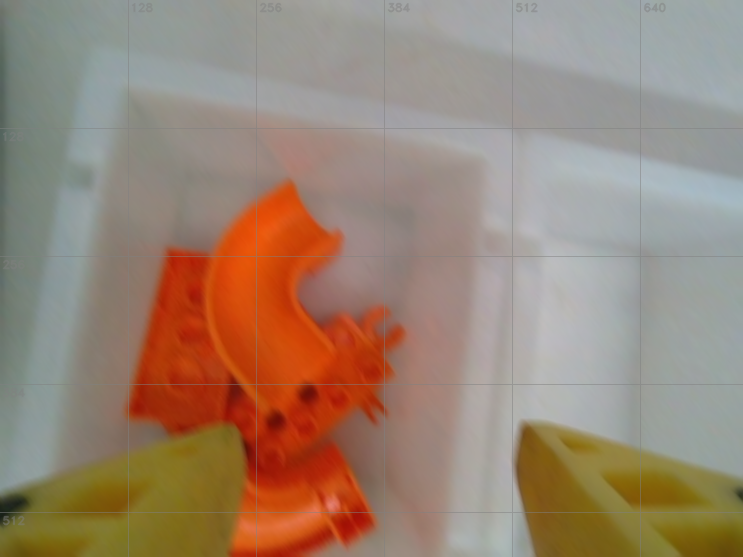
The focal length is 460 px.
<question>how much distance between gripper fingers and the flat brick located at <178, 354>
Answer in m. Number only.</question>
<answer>0.101</answer>
